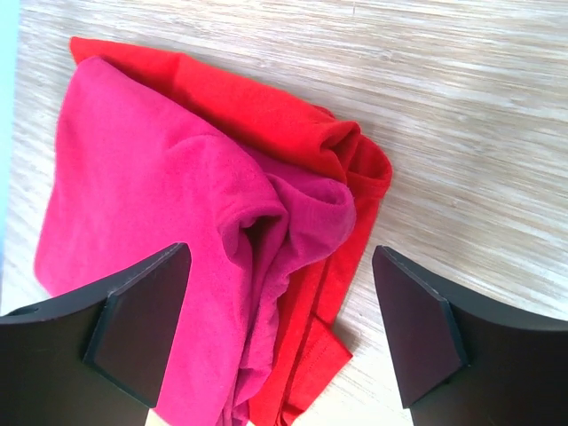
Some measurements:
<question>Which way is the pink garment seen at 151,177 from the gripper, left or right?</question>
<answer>Left.</answer>
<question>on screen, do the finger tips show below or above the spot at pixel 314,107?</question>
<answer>Below.</answer>
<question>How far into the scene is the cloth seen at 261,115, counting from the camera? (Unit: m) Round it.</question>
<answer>0.18 meters.</answer>
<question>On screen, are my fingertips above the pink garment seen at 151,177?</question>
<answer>No.</answer>
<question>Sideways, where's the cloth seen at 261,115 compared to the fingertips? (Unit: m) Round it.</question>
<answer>Left 0.01 meters.</answer>
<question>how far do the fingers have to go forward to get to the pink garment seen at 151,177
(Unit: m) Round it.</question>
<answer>0.06 meters.</answer>
